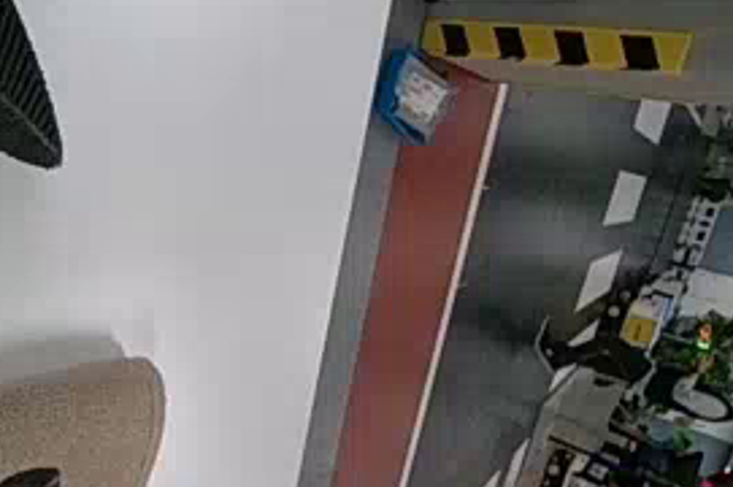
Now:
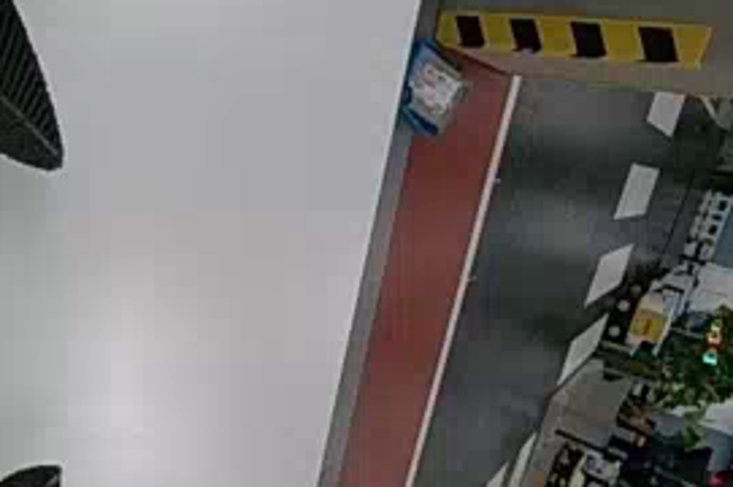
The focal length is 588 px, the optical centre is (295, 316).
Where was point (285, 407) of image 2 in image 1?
[261, 410]
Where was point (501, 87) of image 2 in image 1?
[488, 95]
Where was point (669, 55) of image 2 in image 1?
[650, 63]
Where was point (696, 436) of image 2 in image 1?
[688, 441]
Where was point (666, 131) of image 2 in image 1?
[653, 138]
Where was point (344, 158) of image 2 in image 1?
[316, 160]
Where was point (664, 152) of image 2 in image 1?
[651, 160]
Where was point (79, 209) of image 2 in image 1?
[40, 209]
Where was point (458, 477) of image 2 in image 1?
[451, 484]
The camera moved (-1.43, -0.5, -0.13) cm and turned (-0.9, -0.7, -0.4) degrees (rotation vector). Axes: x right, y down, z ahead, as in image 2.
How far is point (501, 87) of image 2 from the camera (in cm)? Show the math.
Same point in image 1: (488, 95)
Lens distortion: small
Without the rotation = (488, 95) rotated by (0.9, 0.7, 0.4) degrees = (499, 85)
Parallax in x = 499 - 501 = -2 px, too small to triangulate
Depth by eye: about 263.1 cm
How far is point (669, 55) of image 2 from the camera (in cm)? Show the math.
Same point in image 1: (650, 63)
Lens distortion: small
Without the rotation = (650, 63) rotated by (0.9, 0.7, 0.4) degrees = (664, 53)
Parallax in x = 664 - 669 = -5 px, too small to triangulate
Depth by eye: about 163.2 cm
